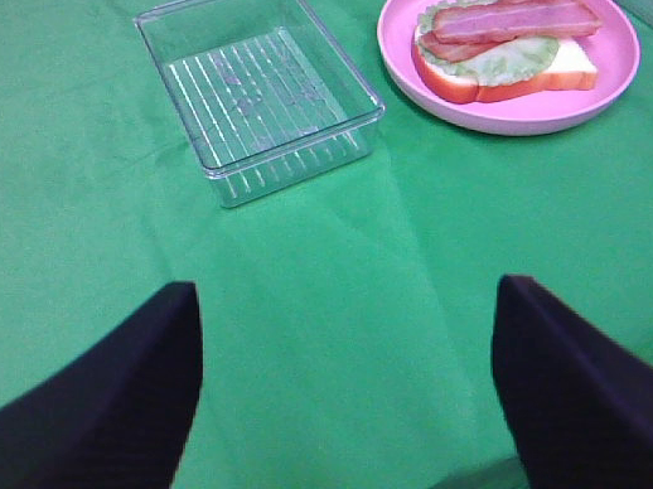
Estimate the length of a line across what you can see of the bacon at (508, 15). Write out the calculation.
Physical span ≈ 13.0 cm
Opposite edges: (434, 21), (589, 9)
Span in pixels = √((589 − 434)² + (21 − 9)²) = 155 px
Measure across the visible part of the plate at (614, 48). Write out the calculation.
Physical span ≈ 20.6 cm
Opposite edges: (380, 15), (632, 78)
Span in pixels = √((632 − 380)² + (78 − 15)²) = 260 px
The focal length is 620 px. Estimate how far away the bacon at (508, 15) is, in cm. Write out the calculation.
Distance = focal length × physical span ÷ span in pixels = 620 × 13.0 ÷ 155 = 52.0 cm
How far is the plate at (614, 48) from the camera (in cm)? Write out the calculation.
Distance = focal length × physical span ÷ span in pixels = 620 × 20.6 ÷ 260 = 49.1 cm
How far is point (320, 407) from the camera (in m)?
0.350
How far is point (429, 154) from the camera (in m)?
0.470
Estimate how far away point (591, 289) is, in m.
0.396
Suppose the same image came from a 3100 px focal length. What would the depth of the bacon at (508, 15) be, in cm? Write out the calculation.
Distance = focal length × physical span ÷ span in pixels = 3100 × 13.0 ÷ 155 = 260.0 cm
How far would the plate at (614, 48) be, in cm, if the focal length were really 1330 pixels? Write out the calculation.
Distance = focal length × physical span ÷ span in pixels = 1330 × 20.6 ÷ 260 = 105.4 cm
